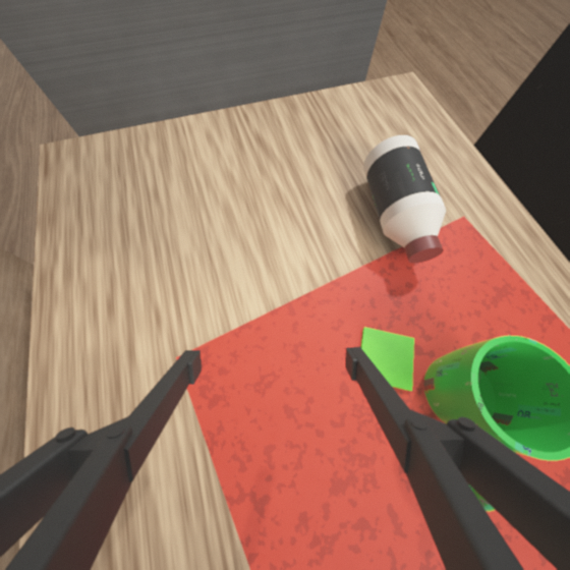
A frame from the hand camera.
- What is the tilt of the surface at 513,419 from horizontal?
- 84 degrees
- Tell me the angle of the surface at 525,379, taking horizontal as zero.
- 86 degrees
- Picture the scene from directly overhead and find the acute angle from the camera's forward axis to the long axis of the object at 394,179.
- 9 degrees
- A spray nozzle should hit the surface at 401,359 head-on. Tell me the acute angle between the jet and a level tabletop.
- 90 degrees
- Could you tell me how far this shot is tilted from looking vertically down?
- 22 degrees
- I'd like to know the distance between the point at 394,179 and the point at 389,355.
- 16.4 cm
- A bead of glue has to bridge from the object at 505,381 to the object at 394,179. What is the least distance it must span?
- 8.4 cm
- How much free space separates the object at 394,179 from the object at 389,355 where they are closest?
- 7.0 cm
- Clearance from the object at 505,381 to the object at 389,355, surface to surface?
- 1.1 cm
